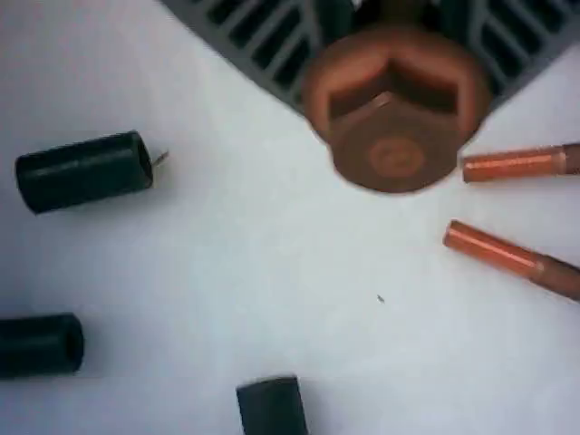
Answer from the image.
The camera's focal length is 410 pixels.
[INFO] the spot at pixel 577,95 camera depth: 25.4 centimeters
